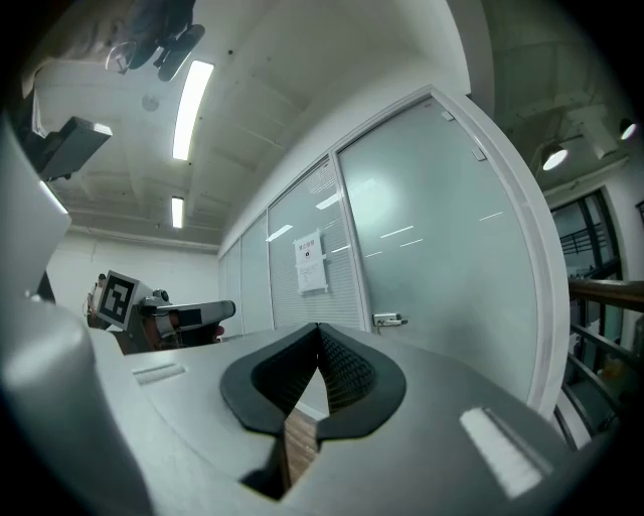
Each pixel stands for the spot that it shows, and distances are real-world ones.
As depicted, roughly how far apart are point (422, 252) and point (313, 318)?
34.61 inches

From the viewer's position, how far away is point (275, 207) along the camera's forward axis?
67.07 inches

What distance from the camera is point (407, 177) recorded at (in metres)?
0.74

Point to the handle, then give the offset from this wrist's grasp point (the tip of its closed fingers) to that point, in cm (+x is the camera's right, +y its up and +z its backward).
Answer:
(389, 320), offset (36.4, -30.4, -63.2)

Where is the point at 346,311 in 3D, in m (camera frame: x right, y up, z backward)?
(0.149, -0.367, -0.929)

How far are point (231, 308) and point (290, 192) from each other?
151.8cm

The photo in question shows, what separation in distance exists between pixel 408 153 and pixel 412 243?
0.54 m

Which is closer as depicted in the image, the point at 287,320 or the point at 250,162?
the point at 287,320

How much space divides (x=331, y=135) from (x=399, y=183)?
81.4cm

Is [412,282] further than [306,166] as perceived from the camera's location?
No

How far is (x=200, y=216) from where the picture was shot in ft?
12.37

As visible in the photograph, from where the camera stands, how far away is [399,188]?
766 mm

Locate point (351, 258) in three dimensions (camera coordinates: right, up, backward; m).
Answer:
(0.174, -0.025, -0.919)

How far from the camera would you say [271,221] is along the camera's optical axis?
173.5cm

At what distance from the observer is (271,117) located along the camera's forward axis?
1.65 metres

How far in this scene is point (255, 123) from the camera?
1702mm

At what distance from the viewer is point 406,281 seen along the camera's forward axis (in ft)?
2.35

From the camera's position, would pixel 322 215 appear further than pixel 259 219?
No
